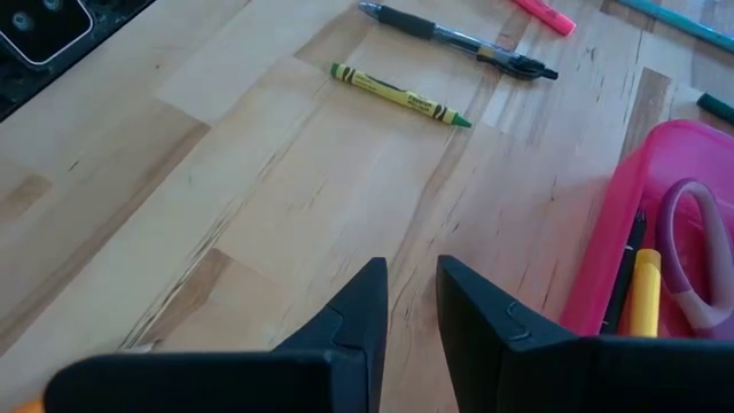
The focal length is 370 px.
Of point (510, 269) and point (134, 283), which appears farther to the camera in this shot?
point (510, 269)

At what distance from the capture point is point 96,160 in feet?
0.634

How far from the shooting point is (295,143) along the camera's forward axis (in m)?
0.209

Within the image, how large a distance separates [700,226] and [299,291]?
0.223 m

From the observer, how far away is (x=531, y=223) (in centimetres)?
20.5

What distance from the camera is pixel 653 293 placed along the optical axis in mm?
179

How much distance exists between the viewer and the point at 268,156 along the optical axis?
0.671 ft

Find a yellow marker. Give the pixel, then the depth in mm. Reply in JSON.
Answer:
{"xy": [643, 291], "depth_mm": 180}

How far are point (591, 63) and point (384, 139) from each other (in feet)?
0.547

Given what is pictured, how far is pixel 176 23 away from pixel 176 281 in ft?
0.558

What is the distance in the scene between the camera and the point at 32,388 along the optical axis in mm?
150

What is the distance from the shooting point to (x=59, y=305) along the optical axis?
0.163 metres

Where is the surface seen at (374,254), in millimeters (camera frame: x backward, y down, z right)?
(-188, 22, 1)

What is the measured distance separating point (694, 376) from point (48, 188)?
246 millimetres

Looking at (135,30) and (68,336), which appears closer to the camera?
(68,336)

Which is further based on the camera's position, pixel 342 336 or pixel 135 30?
pixel 135 30

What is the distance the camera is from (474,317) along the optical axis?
0.230ft

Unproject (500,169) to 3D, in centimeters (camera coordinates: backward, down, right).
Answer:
(-21.7, -2.4, 7.4)
